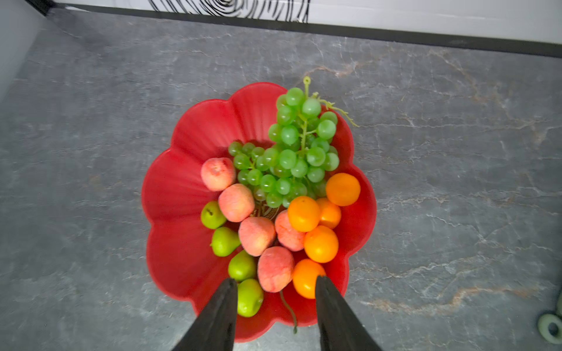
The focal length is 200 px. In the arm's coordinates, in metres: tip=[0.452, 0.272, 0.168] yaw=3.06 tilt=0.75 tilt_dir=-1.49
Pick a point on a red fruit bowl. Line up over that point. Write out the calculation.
Red fruit bowl: pixel (182, 182)
Spot straight below the gripper: (292, 260)
Gap right in the image ≈ -0.140 m
Gap up in the image ≈ 0.082 m
Image right, in the arm's axes = (cos(yaw), sin(yaw)) = (cos(3.06), sin(3.06)) = (-0.997, 0.082)
Image up, in the arm's axes = (-sin(yaw), cos(yaw)) = (-0.082, -0.997)
Move = gap right × image right + gap up × image up = -0.140 × (-0.997, 0.082) + 0.082 × (-0.082, -0.997) = (0.133, -0.093) m
Target = tip + move = (0.452, 0.272) + (0.133, -0.093) = (0.585, 0.179) m
Distance to move = √(0.133² + (-0.093)²) = 0.162 m
Already lined up (within 0.02 m)? 0.162 ≥ 0.02, so no
